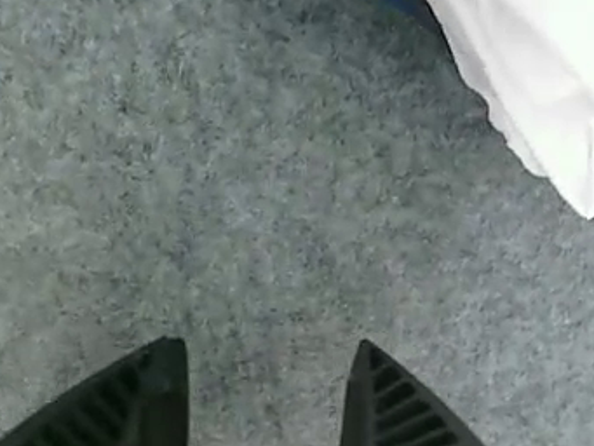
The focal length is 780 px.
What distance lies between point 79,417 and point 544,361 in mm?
181

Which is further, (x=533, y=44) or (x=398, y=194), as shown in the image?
(x=398, y=194)

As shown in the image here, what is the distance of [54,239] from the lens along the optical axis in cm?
22.3

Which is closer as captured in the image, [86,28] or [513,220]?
[86,28]

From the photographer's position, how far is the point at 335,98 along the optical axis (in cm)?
22.4

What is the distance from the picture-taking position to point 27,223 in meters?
0.221

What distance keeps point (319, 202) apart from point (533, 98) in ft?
0.243

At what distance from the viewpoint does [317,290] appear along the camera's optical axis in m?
0.237

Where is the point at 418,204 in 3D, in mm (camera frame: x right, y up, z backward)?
(36, 5, -235)

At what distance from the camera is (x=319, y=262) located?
235mm

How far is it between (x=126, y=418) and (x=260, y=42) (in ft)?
0.439

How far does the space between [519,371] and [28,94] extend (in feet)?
0.558

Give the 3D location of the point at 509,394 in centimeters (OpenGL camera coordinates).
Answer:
(6.7, -5.4, -25.3)

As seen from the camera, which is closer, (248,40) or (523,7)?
(523,7)

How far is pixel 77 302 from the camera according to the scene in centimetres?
22.8

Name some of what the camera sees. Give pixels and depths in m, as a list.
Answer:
- white shirt [573, 9]: 0.168 m

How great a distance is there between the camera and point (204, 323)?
235 mm

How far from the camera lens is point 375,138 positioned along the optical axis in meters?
0.228
